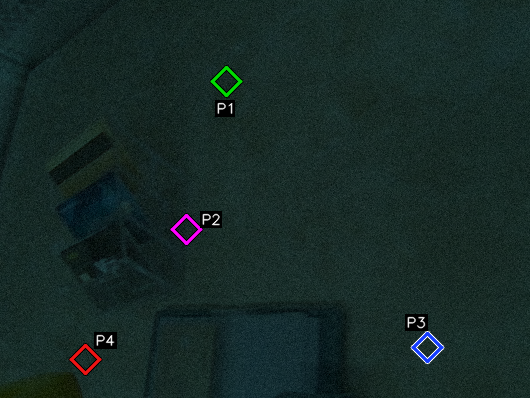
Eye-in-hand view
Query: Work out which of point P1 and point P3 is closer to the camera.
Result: Point P3.
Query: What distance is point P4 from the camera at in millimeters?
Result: 391mm.
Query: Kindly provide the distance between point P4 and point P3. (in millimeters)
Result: 301mm.
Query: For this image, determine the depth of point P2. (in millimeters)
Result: 347mm.
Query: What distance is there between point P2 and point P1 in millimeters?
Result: 119mm.
